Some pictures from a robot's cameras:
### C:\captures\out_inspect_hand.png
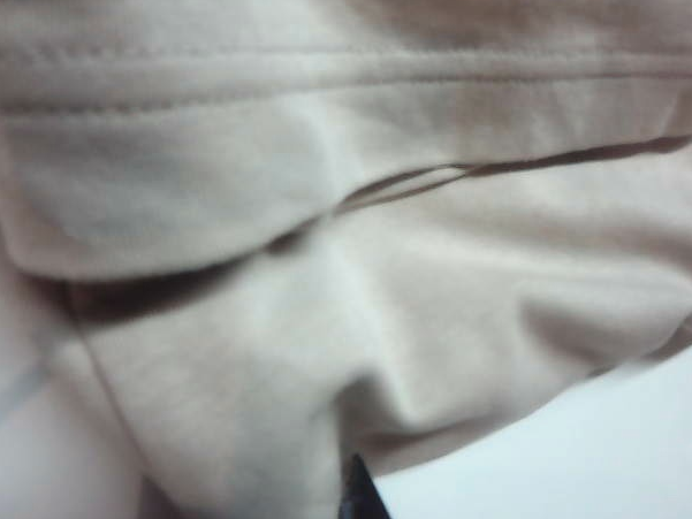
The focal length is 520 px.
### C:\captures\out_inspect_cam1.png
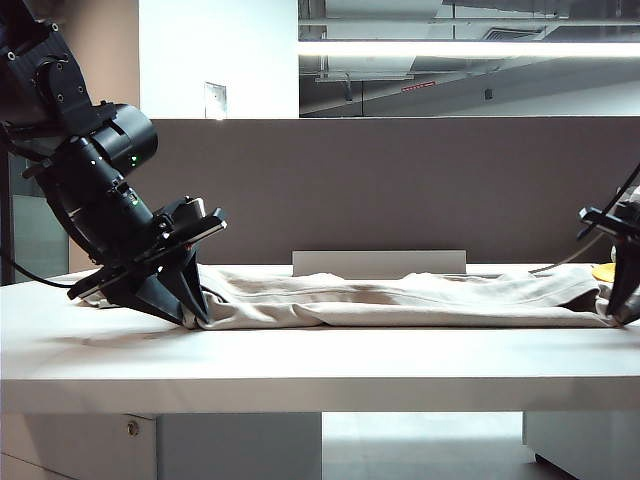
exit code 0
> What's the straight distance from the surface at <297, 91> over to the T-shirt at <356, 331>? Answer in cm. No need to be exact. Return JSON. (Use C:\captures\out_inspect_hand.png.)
{"answer_cm": 4}
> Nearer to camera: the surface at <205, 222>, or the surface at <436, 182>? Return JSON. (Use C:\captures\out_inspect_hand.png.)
{"answer": "surface at <205, 222>"}
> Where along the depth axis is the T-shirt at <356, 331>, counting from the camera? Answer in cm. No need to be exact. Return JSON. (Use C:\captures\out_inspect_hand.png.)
{"answer_cm": 10}
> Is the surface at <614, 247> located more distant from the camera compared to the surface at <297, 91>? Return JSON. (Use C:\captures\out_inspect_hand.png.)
{"answer": true}
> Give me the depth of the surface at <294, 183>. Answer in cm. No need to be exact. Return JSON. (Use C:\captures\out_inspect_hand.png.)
{"answer_cm": 9}
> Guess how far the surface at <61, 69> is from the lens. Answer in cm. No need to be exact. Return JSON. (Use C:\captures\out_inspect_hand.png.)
{"answer_cm": 7}
